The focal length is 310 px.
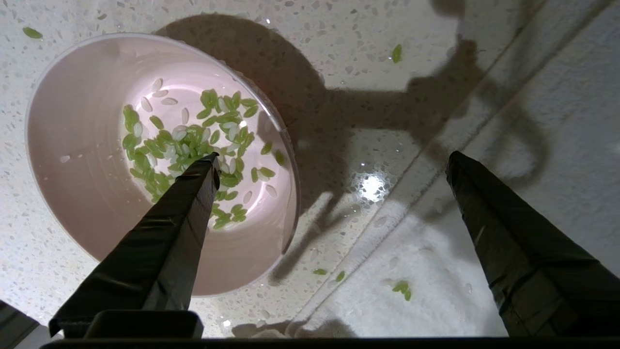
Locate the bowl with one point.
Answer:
(77, 194)

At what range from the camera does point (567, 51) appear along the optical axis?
0.13 meters

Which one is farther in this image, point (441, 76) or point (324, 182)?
point (324, 182)

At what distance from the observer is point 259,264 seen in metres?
0.15

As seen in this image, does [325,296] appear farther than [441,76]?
Yes

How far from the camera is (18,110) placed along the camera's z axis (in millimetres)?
175

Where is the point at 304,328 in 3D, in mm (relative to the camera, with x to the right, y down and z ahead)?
(-4, 101, 209)

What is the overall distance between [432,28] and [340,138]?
63 millimetres

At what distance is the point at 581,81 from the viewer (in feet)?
0.43

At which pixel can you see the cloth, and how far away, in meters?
[426,280], 0.181 meters

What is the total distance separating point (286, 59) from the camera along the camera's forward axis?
0.15 m

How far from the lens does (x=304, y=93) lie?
153 mm

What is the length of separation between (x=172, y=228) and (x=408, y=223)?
4.84 inches

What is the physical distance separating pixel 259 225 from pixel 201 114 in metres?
0.07

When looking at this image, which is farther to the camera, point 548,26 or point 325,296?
point 325,296

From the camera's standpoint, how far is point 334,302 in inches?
7.72

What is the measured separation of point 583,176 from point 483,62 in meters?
0.07

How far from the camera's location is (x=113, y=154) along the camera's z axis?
6.65 inches

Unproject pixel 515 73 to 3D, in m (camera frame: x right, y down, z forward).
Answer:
(0.089, -0.045, 0.135)
